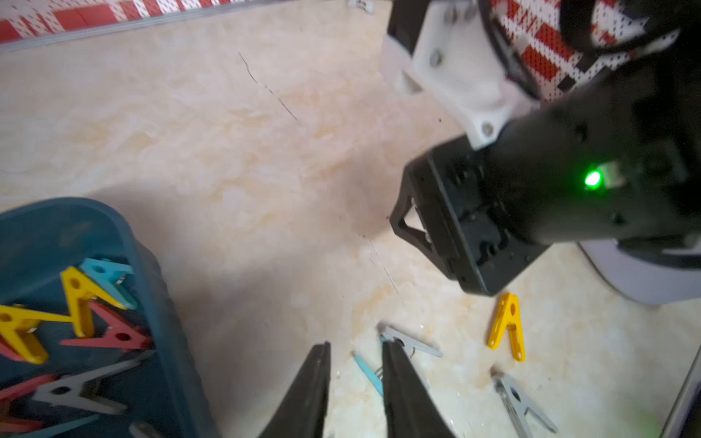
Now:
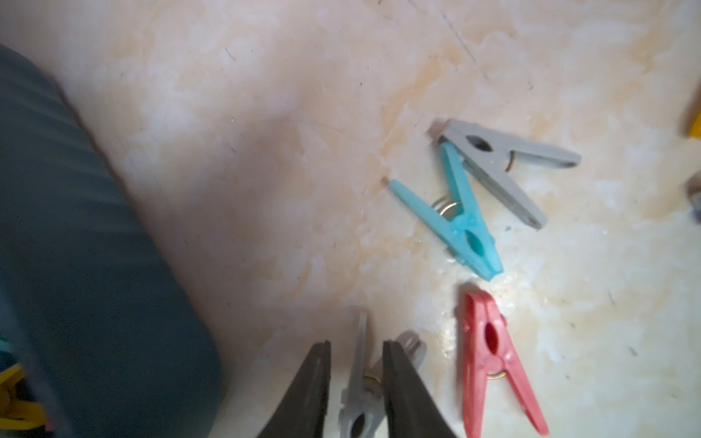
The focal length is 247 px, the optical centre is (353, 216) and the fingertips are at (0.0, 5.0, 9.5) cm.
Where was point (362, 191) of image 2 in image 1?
[339, 359]
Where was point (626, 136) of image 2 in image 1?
[463, 342]
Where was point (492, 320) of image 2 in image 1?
out of view
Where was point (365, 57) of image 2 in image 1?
[346, 282]
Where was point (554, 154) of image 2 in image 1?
[433, 349]
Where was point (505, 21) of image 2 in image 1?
[411, 277]
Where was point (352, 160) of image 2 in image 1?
[335, 339]
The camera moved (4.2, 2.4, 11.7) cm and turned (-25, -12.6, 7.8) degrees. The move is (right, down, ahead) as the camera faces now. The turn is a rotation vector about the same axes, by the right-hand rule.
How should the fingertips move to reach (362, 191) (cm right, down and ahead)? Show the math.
In image 1: (339, 359)
Lens distortion: small, but non-square pixels can throw off triangulation
Depth by eye ≈ 11.8 cm
Right of the camera = (x − centre x) × depth / focal length = (362 − 353) × 11.8 / 247 = 0.4 cm
Down from the camera = (y − centre y) × depth / focal length = (191 − 216) × 11.8 / 247 = -1.2 cm
Offset = (right, down, depth) − fingertips = (0.4, -1.2, 11.8) − (0.0, 5.0, 9.5) = (0.4, -6.2, 2.3) cm
Between the fingers? no
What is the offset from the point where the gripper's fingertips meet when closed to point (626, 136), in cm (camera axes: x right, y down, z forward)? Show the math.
In image 1: (463, 342)
Lens distortion: small
With the camera's turn undone = (463, 342) rotated by (25, 12.6, -7.8) degrees = (530, 213)
Parallax in x = 530 − 626 = -96 px
Pixels from centre = 530 − 353 = 177 px
Depth = (focal length × move right − pixels from centre × move ahead) / parallax = (247 × 4.2 − 177 × 11.7) / (-96) = (1037.4 − 2070.9) / (-96) = -1033.5 / (-96) = 10.8 cm
Right of the camera ≈ 12.0 cm
Down from the camera ≈ -3.3 cm
Offset = (right, down, depth) − fingertips = (12.0, -3.3, 10.8) − (0.0, 5.0, 9.5) = (12.0, -8.3, 1.3) cm
Between the fingers? no
